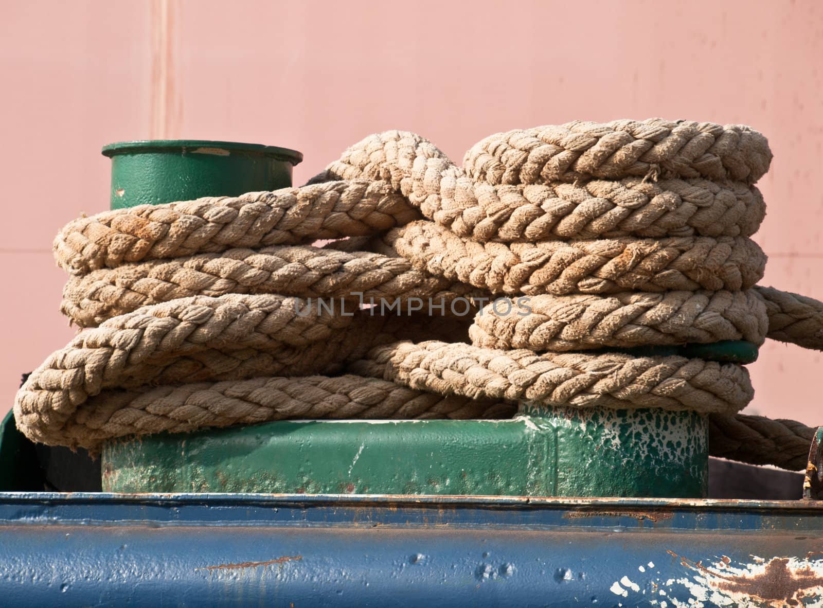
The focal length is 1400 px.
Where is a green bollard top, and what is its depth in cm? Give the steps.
Position in the image: (194, 170)
Edges: (112, 174), (301, 159)
Apparent size = sqrt((301 - 112)^2 + (174 - 159)^2) = 190 px
Physical size ≈ 29.4 cm
Distance = focal length * physical size / apparent size = 1400 * 29.4 / 190 = 216.6 cm
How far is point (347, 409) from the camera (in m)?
2.098
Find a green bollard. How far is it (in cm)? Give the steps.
Position in the image: (393, 447)
Edges: (111, 205), (703, 496)
Apparent size = sqrt((703 - 111)^2 + (496 - 205)^2) = 660 px
Physical size ≈ 94.6 cm
Distance = focal length * physical size / apparent size = 1400 * 94.6 / 660 = 200.7 cm
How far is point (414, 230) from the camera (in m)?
2.164
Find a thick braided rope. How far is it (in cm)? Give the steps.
Position in the image: (336, 344)
Edges: (54, 354), (746, 373)
Apparent size = sqrt((746 - 54)^2 + (373 - 354)^2) = 692 px
Physical size ≈ 100.6 cm
Distance = focal length * physical size / apparent size = 1400 * 100.6 / 692 = 203.5 cm
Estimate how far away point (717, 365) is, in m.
1.993
